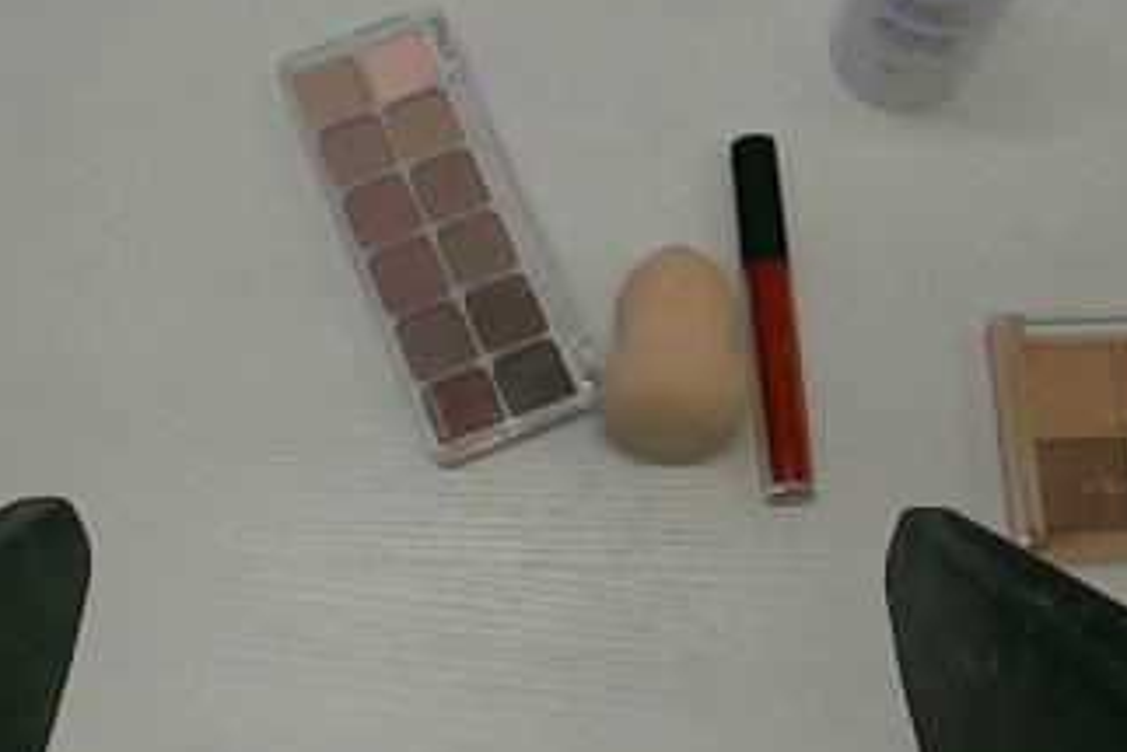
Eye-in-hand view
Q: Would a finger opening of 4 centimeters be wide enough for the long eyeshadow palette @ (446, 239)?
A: No.
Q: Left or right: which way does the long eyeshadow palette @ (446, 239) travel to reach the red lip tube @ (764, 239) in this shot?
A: Right.
